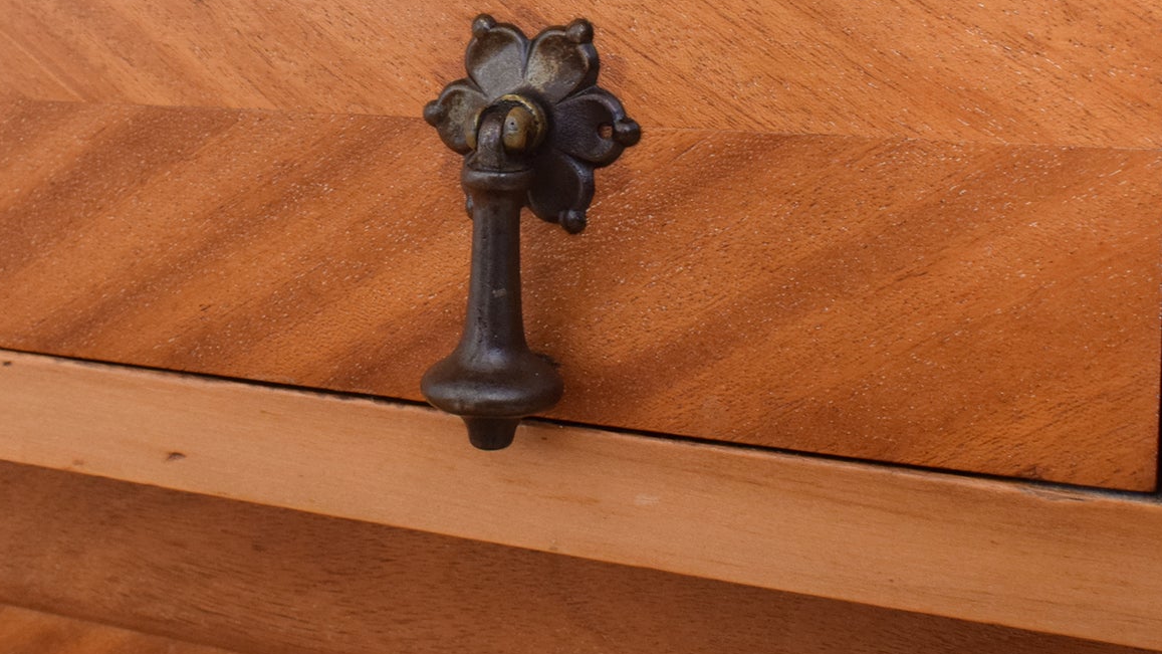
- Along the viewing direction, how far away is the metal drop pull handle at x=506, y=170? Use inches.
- The depth is 10.0 inches.
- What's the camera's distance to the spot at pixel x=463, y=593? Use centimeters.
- Its depth is about 31.9 centimeters.
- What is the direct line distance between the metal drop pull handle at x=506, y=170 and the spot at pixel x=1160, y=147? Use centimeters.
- Approximately 9.6 centimeters.
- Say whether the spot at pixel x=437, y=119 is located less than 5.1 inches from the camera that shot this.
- nope
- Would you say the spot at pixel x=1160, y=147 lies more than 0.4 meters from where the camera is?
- nope
